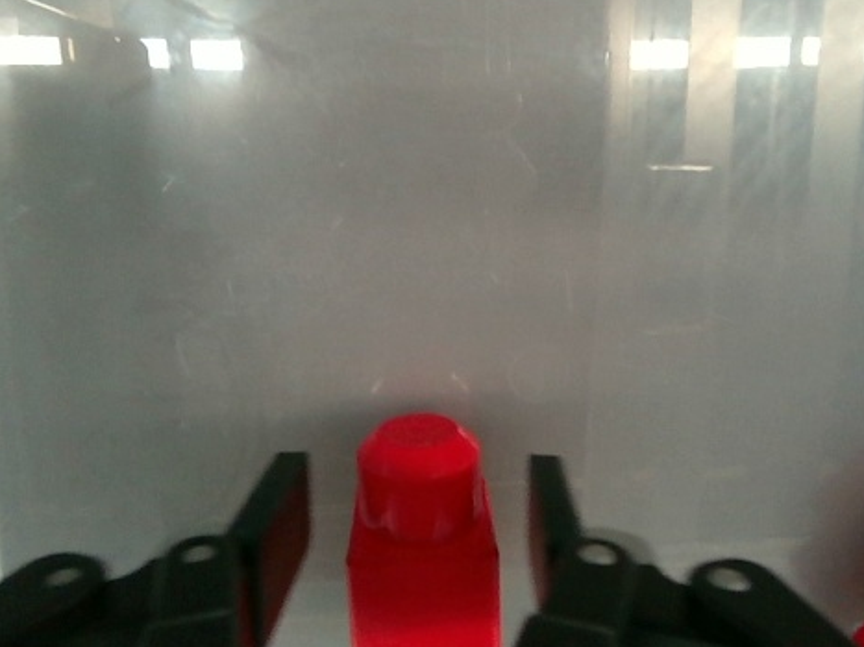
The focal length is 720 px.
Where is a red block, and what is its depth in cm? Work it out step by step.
Location: (424, 561)
Edges: (347, 552), (495, 548)
Apparent size = sqrt((495 - 347)^2 + (552 - 548)^2) = 148 px
Real size ≈ 3.0 cm
Depth = focal length * real size / apparent size = 720 * 3.0 / 148 = 14.6 cm
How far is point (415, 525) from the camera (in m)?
0.145
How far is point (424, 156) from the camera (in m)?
0.159
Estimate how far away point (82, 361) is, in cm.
16.5
